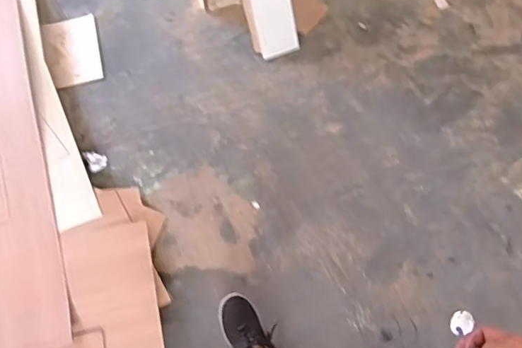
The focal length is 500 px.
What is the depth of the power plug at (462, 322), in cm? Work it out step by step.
Opposite edges: (461, 310), (461, 337)
True span ≈ 4.7 cm
Span in the image = 337 − 310 = 27 px
Depth = focal length × true span / span in the image = 500 × 4.7 / 27 = 87.0 cm
